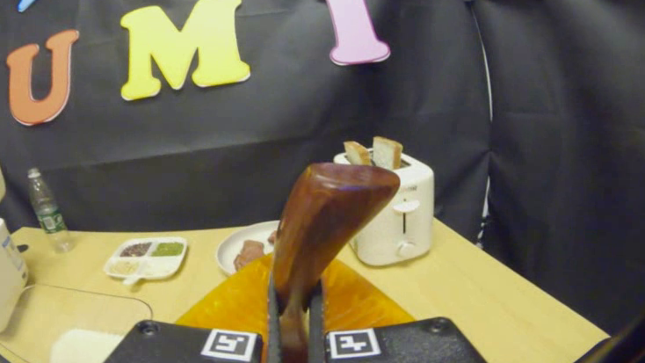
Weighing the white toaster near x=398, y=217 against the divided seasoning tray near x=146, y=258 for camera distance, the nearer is the white toaster.
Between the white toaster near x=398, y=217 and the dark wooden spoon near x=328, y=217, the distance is 32.7 centimetres.
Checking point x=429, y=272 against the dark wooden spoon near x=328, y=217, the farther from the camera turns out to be point x=429, y=272.
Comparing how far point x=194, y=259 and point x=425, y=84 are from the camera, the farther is point x=425, y=84.
